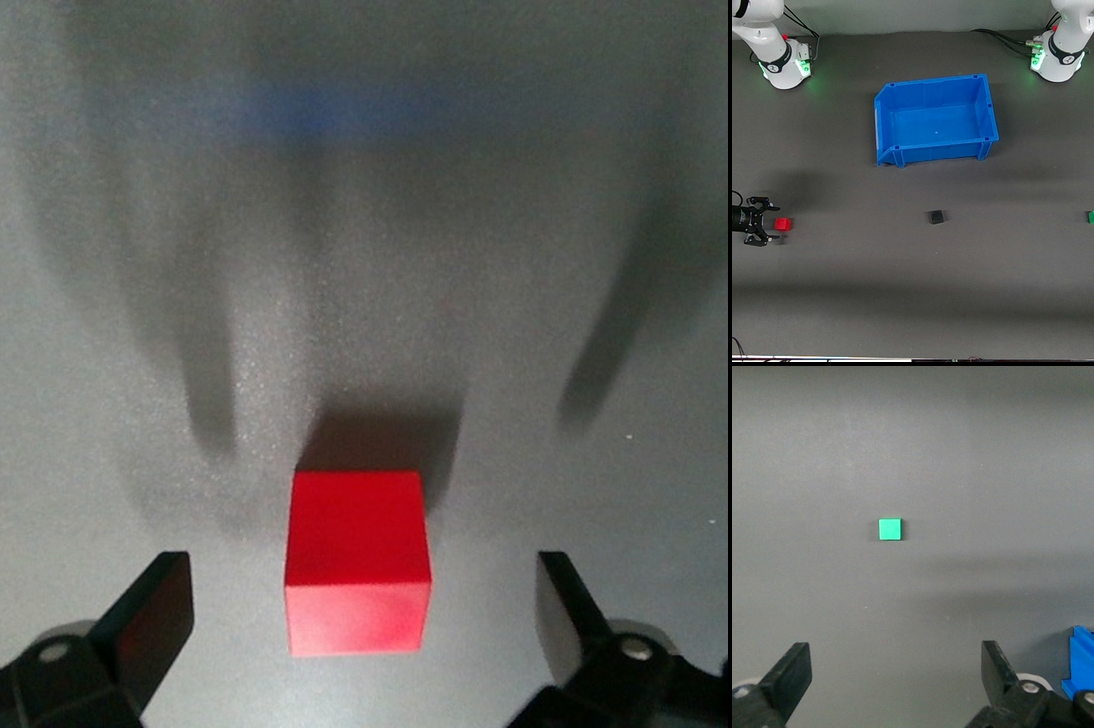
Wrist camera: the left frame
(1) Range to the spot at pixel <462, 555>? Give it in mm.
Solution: 194mm
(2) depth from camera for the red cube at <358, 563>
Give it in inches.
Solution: 5.6in
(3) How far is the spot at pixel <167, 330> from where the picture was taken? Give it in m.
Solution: 0.136m
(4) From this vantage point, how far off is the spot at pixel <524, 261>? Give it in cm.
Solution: 12.6cm
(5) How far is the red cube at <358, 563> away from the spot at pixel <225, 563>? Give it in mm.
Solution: 70mm
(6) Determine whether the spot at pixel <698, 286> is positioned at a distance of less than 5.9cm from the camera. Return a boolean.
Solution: false
